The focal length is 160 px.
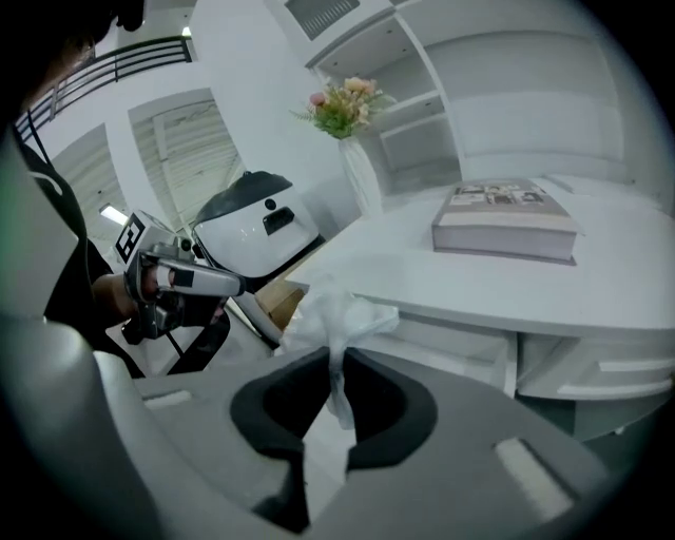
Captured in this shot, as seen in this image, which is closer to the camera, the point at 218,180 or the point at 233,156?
the point at 233,156

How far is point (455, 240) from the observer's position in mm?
160

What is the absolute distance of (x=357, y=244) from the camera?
1.004 ft

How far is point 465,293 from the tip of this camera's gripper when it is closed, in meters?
0.125

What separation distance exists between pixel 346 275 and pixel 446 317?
13.8cm

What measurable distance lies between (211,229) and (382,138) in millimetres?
795

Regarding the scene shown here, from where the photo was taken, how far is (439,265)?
0.539 feet

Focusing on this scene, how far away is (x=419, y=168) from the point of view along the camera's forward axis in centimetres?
52.5

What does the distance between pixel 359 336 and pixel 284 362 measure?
0.165ft

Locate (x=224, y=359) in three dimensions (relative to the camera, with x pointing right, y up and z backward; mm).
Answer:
(-460, -362, -505)

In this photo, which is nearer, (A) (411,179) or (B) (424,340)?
(B) (424,340)

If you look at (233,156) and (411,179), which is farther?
(233,156)

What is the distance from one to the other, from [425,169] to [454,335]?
59.5 centimetres

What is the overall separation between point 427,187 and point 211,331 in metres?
0.950

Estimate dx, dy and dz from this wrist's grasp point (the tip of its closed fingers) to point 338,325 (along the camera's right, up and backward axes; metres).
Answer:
(0.006, 0.013, -0.003)

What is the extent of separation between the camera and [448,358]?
237mm

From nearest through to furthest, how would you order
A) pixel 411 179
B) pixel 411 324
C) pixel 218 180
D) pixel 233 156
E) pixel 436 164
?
pixel 411 324 < pixel 436 164 < pixel 411 179 < pixel 233 156 < pixel 218 180

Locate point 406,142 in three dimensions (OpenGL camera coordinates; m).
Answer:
(0.259, 0.485, -0.491)

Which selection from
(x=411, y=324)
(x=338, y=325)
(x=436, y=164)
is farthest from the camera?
(x=436, y=164)

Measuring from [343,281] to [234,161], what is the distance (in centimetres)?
453.2

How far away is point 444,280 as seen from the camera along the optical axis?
14.4 centimetres

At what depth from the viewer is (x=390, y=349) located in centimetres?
30.7

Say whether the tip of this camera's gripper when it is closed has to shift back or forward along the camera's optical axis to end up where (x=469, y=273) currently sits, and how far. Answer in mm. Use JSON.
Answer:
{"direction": "forward", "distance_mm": 28}

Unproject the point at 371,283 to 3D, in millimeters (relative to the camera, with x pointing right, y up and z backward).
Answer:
(39, -17, -189)

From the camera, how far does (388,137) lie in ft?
1.685

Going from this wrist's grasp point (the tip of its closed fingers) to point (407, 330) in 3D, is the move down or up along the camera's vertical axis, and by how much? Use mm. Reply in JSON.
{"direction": "down", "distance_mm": 64}

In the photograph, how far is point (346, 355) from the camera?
98 millimetres
